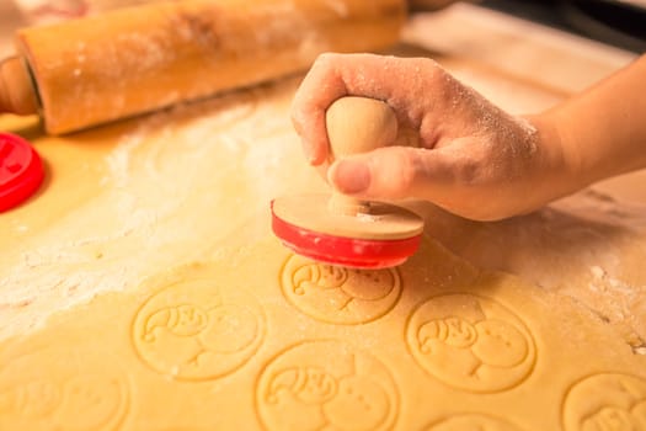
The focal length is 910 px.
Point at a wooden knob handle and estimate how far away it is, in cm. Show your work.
Pixel: (357, 138)
Endpoints: (343, 213), (366, 97)
Span in the image = √((366 − 343)² + (213 − 97)²) = 118 px
True span ≈ 5.2 cm
Distance from the camera = focal length × true span ÷ span in the image = 910 × 5.2 ÷ 118 = 40.1 cm
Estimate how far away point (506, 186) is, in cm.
43.5
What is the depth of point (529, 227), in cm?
48.3
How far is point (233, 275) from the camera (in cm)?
44.2
